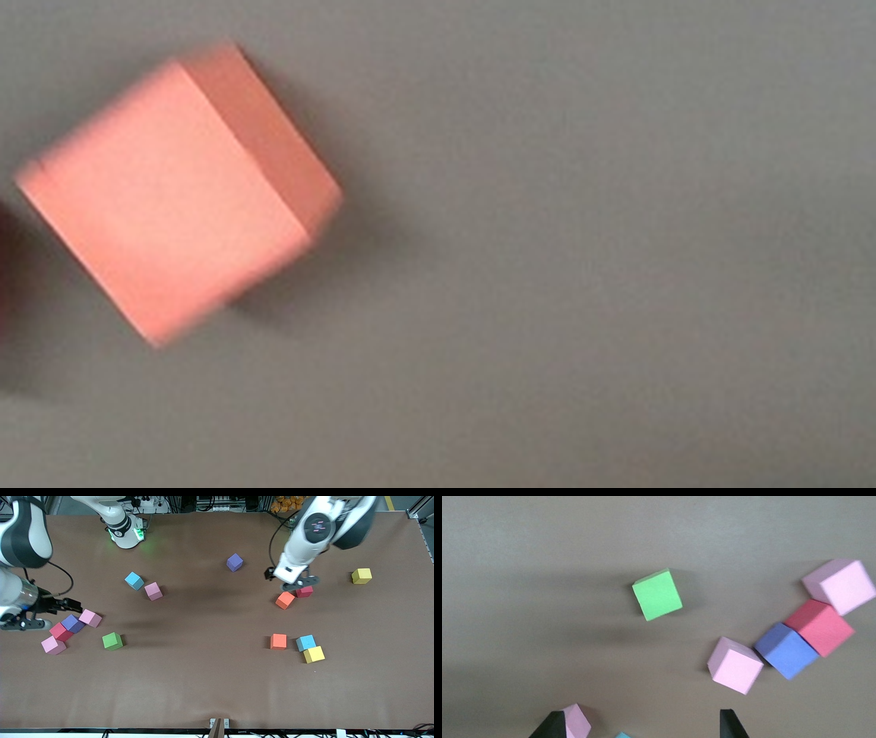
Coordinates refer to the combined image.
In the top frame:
How much jaw opening does the orange block at [178, 194] require?
(1) 0.549 metres
(2) 0.285 metres
(3) 0.147 metres
(4) 0.076 metres
=> 4
How far is the orange block at [178, 194] from where the picture was taken?
(1) 0.492 metres
(2) 0.346 metres
=> 2
